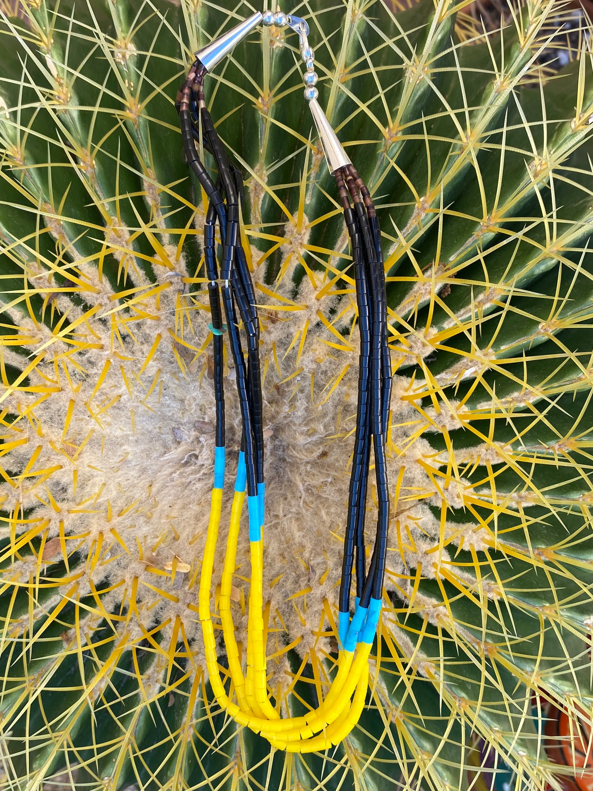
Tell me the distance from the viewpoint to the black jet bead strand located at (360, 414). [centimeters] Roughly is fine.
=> 28
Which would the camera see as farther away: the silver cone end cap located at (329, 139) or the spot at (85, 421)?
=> spot at (85, 421)
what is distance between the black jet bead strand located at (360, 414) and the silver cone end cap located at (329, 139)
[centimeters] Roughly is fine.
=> 11
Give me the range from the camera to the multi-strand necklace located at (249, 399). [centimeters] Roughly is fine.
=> 30
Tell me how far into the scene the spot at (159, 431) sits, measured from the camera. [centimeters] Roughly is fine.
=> 33
